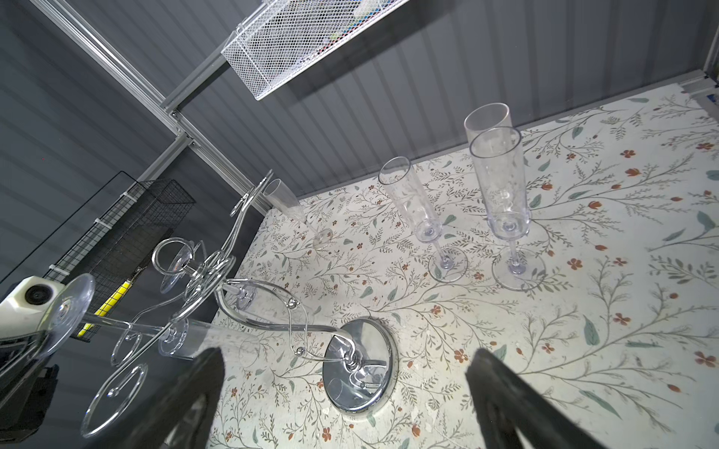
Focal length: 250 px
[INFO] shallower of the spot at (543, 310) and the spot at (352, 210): The spot at (543, 310).
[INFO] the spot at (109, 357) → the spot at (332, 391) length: 23.8 inches.
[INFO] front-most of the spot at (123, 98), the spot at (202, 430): The spot at (202, 430).
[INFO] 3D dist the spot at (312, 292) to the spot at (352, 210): 9.7 inches.
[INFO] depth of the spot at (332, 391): 17.1 inches.
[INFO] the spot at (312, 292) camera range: 24.7 inches.
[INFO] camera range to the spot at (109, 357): 24.9 inches.
